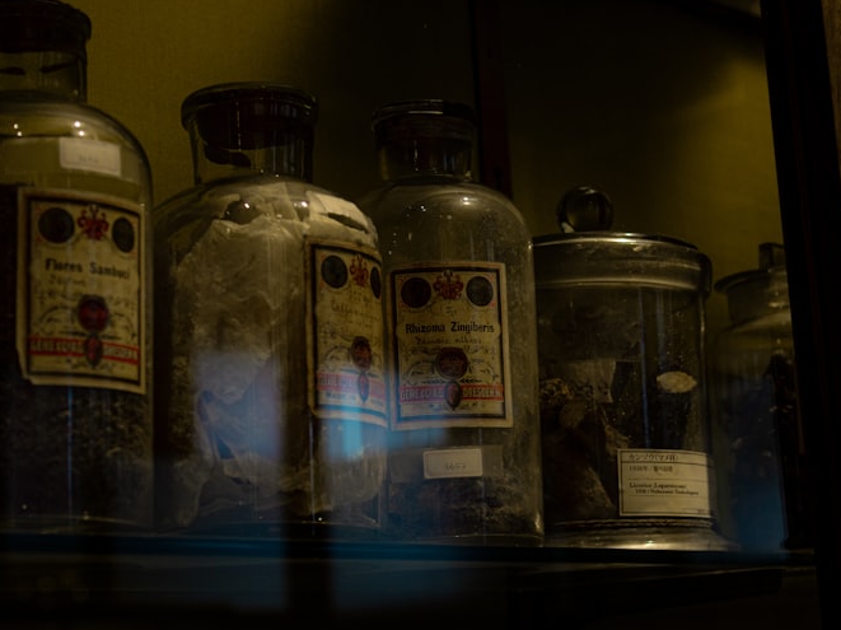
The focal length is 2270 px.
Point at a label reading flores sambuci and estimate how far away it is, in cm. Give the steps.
Pixel: (80, 290)
Edges: (70, 191), (93, 387)
Apparent span = sqrt((93 - 70)^2 + (387 - 191)^2) = 197 px
Real span: about 10.2 cm
Distance = focal length * real span / apparent span = 2270 * 10.2 / 197 = 117.5 cm
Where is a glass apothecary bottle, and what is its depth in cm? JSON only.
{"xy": [26, 290], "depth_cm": 115.7}
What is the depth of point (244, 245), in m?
1.260
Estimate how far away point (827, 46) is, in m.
1.505
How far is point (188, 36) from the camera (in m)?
1.510
